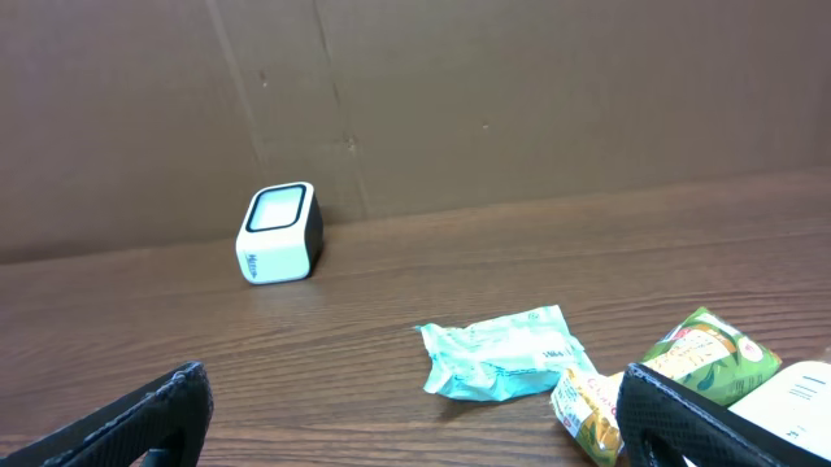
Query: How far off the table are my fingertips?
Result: About 0.184 m
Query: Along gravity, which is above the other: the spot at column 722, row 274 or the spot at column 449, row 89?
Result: The spot at column 449, row 89
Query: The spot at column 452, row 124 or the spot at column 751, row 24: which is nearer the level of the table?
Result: The spot at column 452, row 124
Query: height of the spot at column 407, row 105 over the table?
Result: About 0.163 m
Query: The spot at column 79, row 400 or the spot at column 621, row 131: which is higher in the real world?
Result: The spot at column 621, row 131
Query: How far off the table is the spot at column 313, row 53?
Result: About 0.251 m
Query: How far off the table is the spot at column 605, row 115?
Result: About 0.109 m
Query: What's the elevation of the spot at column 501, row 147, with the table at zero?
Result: About 0.084 m
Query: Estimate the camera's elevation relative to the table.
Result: About 0.255 m
